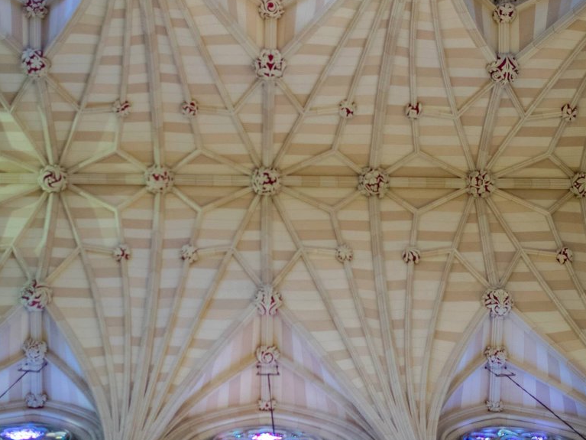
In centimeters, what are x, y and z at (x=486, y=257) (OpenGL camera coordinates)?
(504, -97, -2291)

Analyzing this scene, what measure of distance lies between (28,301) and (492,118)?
1251 centimetres

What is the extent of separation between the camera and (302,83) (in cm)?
2191

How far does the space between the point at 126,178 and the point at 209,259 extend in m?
3.02

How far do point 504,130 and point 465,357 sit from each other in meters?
5.95

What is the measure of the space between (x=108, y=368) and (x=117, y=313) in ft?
5.06

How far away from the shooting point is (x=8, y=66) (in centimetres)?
2104

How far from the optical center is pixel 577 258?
23091 millimetres

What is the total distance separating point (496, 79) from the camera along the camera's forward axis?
21679mm

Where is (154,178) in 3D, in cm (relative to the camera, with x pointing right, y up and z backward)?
(-357, 107, -2257)

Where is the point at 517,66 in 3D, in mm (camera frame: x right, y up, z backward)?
(5539, 3769, -21568)

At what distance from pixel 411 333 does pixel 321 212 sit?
393 centimetres

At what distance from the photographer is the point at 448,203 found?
2326 centimetres

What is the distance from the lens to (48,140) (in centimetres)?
2201

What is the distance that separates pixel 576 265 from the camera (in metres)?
23.0

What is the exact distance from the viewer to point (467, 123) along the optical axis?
22.7m

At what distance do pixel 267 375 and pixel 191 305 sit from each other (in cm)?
258

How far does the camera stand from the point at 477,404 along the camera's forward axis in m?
21.8
